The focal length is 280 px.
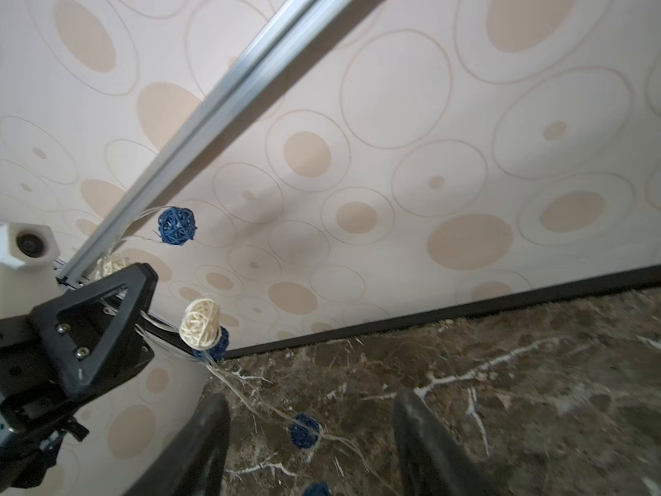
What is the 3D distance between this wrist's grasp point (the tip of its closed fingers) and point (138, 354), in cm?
18.8

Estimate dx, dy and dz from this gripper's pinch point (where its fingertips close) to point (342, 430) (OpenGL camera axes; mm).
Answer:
(24, -221, -352)

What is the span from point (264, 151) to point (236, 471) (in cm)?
54.9

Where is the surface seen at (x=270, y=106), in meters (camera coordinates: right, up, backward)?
(-0.066, 0.144, -0.298)

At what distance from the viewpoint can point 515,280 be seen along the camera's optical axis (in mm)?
432

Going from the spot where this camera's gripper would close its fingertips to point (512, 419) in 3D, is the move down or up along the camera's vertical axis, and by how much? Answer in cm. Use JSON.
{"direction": "down", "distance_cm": 13.6}

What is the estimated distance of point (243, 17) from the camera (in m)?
0.242

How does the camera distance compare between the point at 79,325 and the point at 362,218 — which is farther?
the point at 362,218

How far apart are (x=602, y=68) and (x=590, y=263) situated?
24.2 cm

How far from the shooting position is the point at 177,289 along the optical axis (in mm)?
610

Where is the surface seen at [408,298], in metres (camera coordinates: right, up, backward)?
(0.136, -0.083, -0.505)

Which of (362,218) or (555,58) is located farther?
(362,218)

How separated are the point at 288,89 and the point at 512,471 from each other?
44.8 cm

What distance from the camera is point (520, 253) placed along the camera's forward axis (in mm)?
399

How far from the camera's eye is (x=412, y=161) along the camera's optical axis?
0.325m

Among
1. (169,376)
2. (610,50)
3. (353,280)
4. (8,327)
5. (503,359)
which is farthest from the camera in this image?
(169,376)

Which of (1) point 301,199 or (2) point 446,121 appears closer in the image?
(2) point 446,121

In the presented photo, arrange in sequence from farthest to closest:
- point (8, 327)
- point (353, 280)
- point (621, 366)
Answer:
point (353, 280)
point (621, 366)
point (8, 327)

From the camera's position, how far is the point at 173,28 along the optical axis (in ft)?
0.825

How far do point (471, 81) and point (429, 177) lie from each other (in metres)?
0.100

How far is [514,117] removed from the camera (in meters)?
0.279

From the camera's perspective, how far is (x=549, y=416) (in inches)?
12.80

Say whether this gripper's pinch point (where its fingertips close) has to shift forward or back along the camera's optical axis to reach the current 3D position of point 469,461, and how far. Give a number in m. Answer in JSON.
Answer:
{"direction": "back", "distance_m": 0.027}

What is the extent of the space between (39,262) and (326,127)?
0.929 feet

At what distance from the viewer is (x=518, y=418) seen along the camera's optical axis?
1.109 feet

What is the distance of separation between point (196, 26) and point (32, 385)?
29.4cm

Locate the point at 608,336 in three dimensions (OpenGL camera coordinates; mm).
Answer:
(311, -93, -337)
